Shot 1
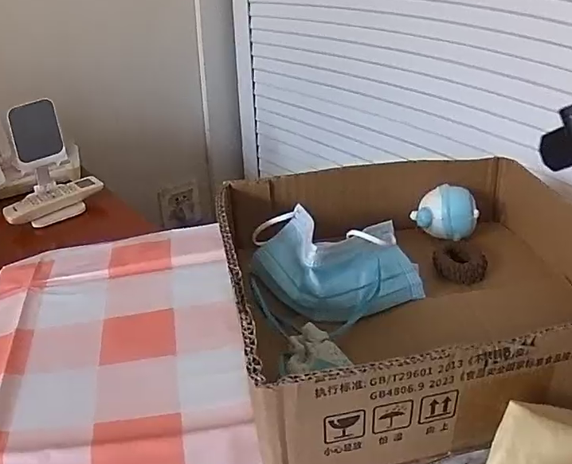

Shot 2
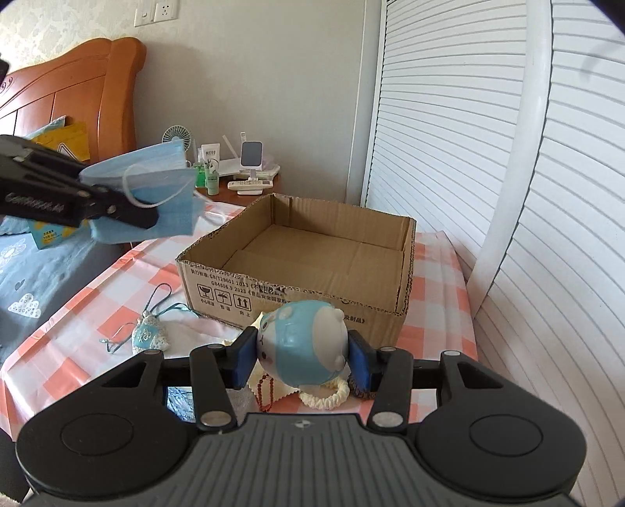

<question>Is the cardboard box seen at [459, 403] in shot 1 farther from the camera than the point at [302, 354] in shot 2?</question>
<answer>yes</answer>
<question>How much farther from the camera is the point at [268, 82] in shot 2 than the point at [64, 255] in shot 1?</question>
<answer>352 mm</answer>
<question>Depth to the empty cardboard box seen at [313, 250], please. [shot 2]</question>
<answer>approx. 464 mm</answer>
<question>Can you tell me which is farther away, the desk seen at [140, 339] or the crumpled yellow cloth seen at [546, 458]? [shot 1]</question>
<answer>the desk</answer>
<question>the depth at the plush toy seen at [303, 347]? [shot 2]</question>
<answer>approx. 116 mm</answer>
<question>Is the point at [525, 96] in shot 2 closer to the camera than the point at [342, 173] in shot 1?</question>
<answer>yes</answer>
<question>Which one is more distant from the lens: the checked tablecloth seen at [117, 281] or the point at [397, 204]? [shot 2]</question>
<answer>the point at [397, 204]</answer>
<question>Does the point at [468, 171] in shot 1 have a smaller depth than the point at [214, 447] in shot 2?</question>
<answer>no</answer>
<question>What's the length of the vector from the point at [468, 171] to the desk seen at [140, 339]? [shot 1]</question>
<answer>approx. 309 mm</answer>
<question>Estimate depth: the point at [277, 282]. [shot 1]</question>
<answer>approx. 407 mm</answer>
